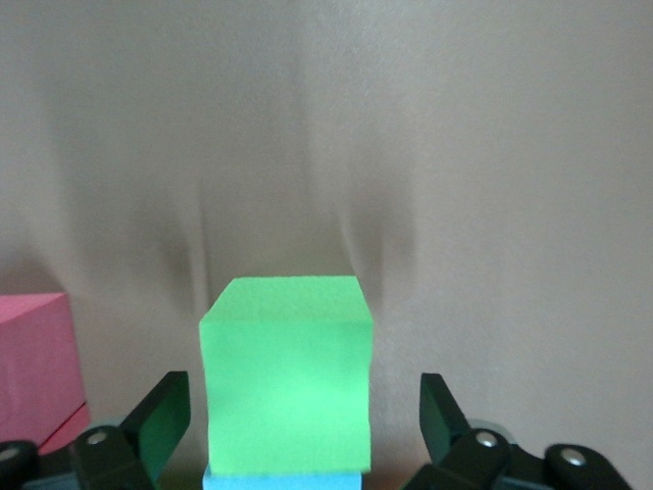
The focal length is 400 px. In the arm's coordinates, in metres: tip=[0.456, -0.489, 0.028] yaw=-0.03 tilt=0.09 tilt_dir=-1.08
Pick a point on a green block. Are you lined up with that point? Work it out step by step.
Green block: at (286, 383)
Where the gripper would land: (304, 398)
Error right in the image ≈ -0.005 m
Error up in the image ≈ 0.025 m
Image right, in the arm's axes = (cos(yaw), sin(yaw)) = (cos(-0.03), sin(-0.03)) = (1.000, -0.030)
Image up, in the arm's axes = (-sin(yaw), cos(yaw)) = (0.030, 1.000)
Move = error right × image right + error up × image up = -0.005 × (1.000, -0.030) + 0.025 × (0.030, 1.000) = (-0.004, 0.025) m
Target = tip + move = (0.456, -0.489) + (-0.004, 0.025) = (0.452, -0.464) m
Length of the move = √((-0.004)² + 0.025²) = 0.025 m
Lined up (within 0.02 m)? 0.025 ≥ 0.02, so no
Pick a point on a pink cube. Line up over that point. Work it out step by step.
Pink cube: at (36, 368)
Where the gripper would land: (304, 398)
Error right in the image ≈ -0.113 m
Error up in the image ≈ 0.014 m
Image right, in the arm's axes = (cos(yaw), sin(yaw)) = (cos(-0.03), sin(-0.03)) = (1.000, -0.030)
Image up, in the arm's axes = (-sin(yaw), cos(yaw)) = (0.030, 1.000)
Move = error right × image right + error up × image up = -0.113 × (1.000, -0.030) + 0.014 × (0.030, 1.000) = (-0.113, 0.017) m
Target = tip + move = (0.456, -0.489) + (-0.113, 0.017) = (0.343, -0.472) m
Length of the move = √((-0.113)² + 0.017²) = 0.114 m
Lined up before the move (within 0.02 m)? 0.114 ≥ 0.02, so no
